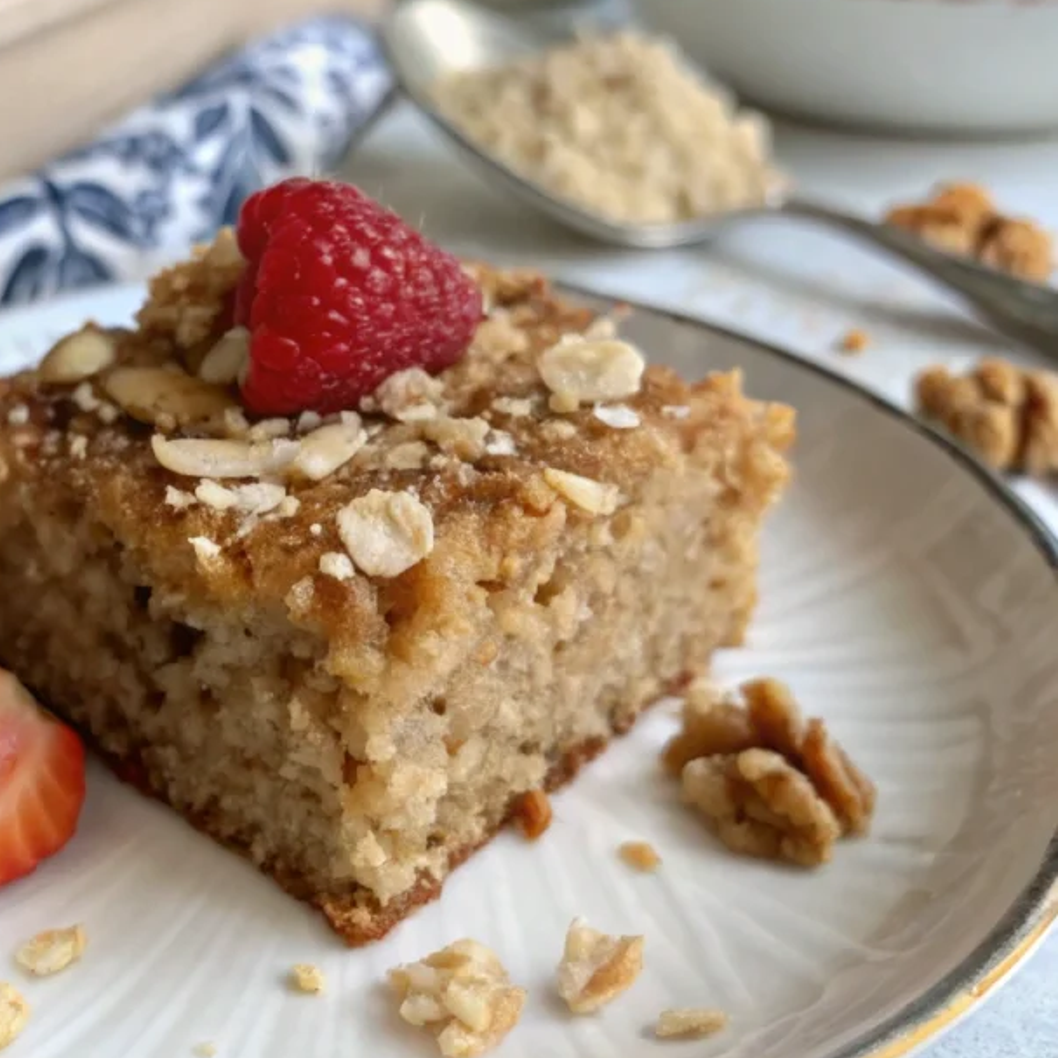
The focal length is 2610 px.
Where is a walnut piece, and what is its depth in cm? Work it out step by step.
Pixel: (768, 775)
Endpoints: (683, 710), (853, 836)
Size in pixels = √((853 - 683)² + (836 - 710)²) = 212 px
Actual size ≈ 2.4 cm
Distance from the camera = focal length × actual size / size in pixels = 2610 × 2.4 / 212 = 29.5 cm
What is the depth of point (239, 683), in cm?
29.8
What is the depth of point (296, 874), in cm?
29.8
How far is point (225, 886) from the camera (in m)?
0.298
